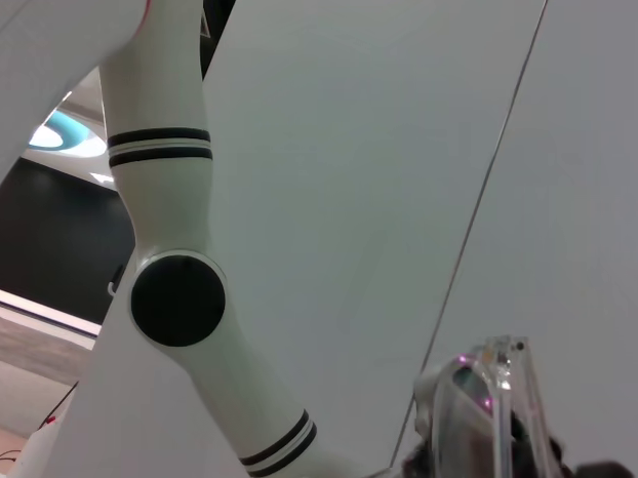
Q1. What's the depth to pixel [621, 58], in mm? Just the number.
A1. 757

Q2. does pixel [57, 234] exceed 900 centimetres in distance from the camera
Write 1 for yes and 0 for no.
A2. 0

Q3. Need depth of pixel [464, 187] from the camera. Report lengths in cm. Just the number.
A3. 73.2

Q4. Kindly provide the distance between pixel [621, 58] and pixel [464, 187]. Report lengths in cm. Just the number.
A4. 25.2

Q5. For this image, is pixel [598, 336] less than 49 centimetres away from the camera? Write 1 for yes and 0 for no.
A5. 0

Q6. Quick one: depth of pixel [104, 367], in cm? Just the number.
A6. 69.7

